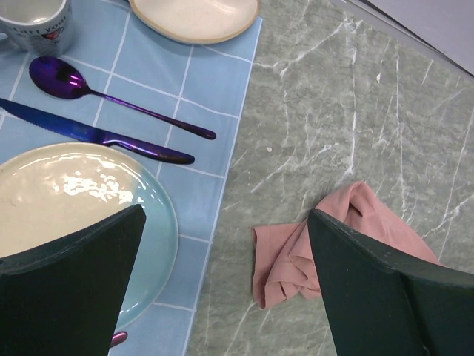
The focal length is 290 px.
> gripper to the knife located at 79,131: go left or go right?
left
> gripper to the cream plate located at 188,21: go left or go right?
left
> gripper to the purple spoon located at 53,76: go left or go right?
left
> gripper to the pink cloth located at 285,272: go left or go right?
right
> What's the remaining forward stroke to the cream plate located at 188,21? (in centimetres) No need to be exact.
30 centimetres
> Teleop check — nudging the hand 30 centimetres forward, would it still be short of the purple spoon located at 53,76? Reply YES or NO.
NO
